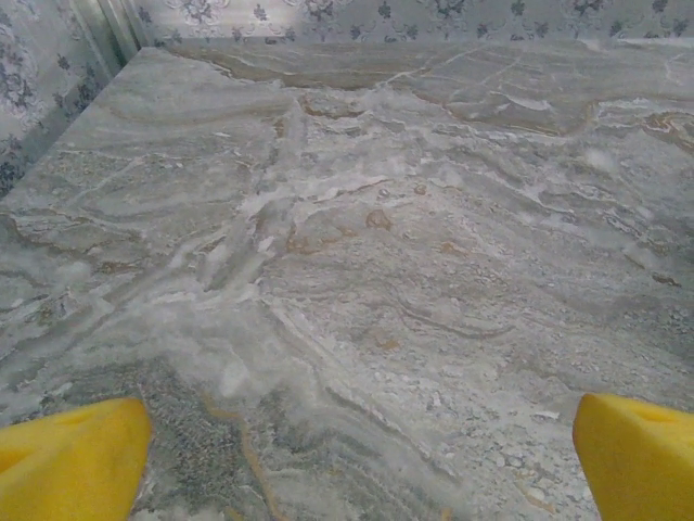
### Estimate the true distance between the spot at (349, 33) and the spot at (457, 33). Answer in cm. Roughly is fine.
10

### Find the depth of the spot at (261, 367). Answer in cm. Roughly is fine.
18

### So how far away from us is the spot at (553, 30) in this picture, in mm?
375

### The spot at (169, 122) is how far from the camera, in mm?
309

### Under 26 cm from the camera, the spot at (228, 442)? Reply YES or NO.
YES

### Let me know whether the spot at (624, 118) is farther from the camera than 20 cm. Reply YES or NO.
YES

